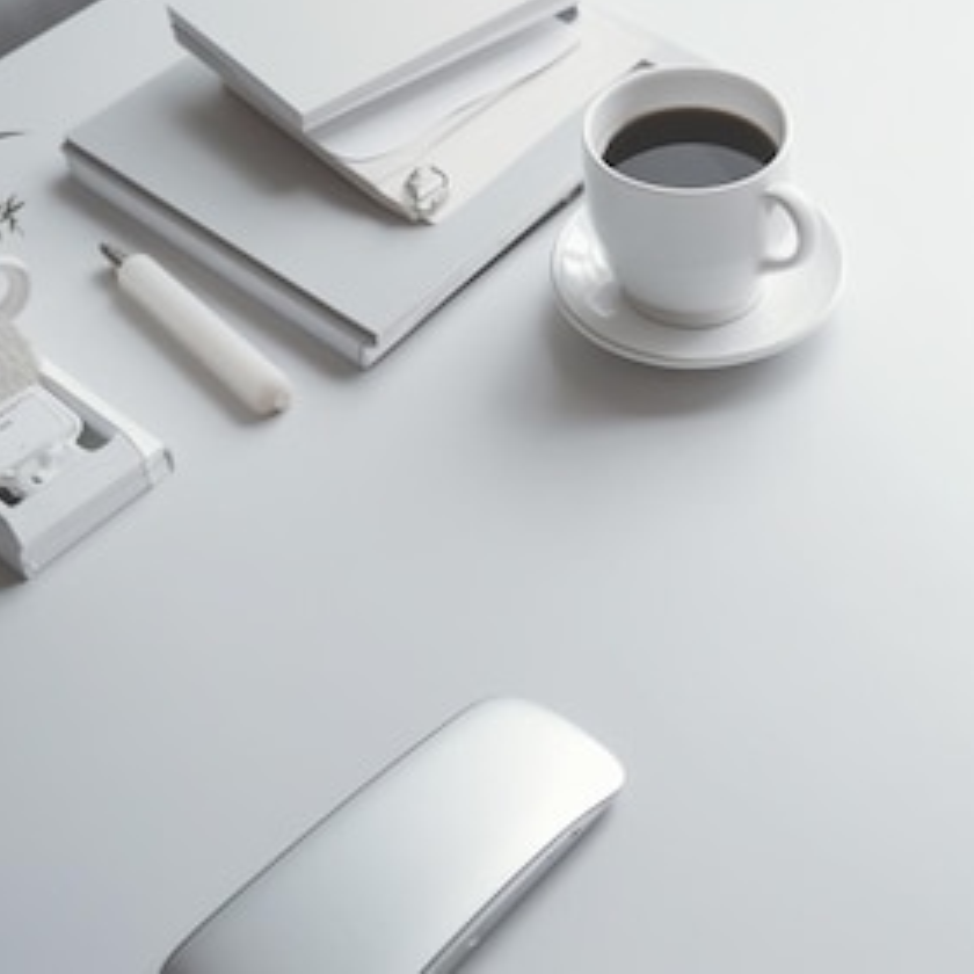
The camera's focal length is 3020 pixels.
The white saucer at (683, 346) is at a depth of 1.34 m.
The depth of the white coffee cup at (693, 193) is 1.29 m.
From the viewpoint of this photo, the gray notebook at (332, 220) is 1.38 m away.
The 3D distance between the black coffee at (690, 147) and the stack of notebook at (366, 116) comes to 0.17 m.
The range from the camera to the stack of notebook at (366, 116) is 1.41 m.
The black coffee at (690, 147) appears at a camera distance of 1.34 m.
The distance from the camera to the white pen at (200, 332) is 1.35 m.
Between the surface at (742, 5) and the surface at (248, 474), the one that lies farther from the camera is the surface at (742, 5).
